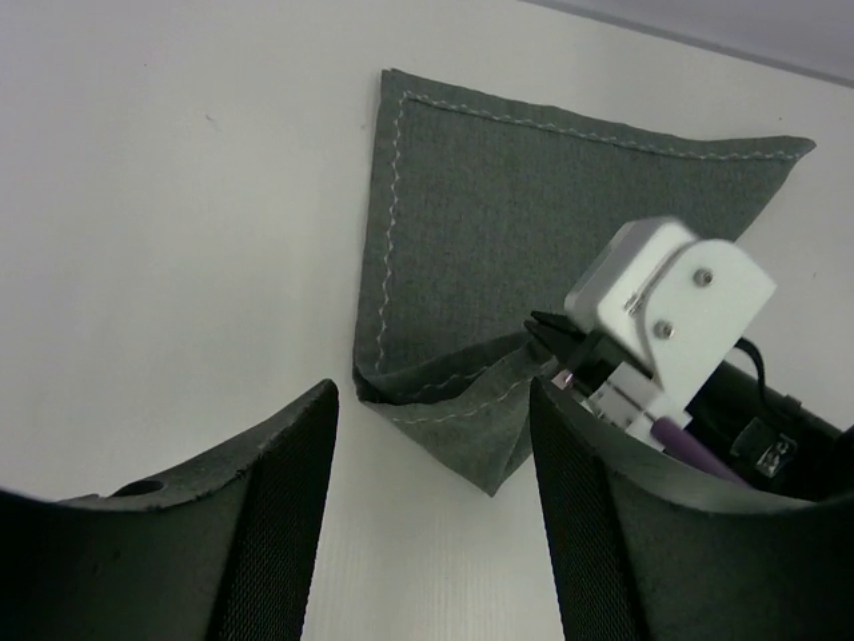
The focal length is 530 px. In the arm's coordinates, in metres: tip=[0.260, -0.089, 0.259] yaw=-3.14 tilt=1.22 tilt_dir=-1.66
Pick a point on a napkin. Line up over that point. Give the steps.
Napkin: pixel (430, 401)
Where the gripper would land: (348, 459)
Gap right in the picture ≈ 0.058 m
Gap up in the picture ≈ 0.042 m
Picture right, in the arm's axes = (cos(yaw), sin(yaw)) = (cos(-3.14), sin(-3.14)) = (-1.000, -0.002)
Picture up, in the arm's axes = (-sin(yaw), cos(yaw)) = (0.002, -1.000)
Move = gap right · picture right + gap up · picture up = 0.058 · (-1.000, -0.002) + 0.042 · (0.002, -1.000) = (-0.058, -0.042) m
Target = tip + move = (0.260, -0.089) + (-0.058, -0.042) = (0.202, -0.131) m
Distance to move = √((-0.058)² + (-0.042)²) = 0.072 m
Lined up before moving (within 0.02 m)? 0.072 ≥ 0.02, so no
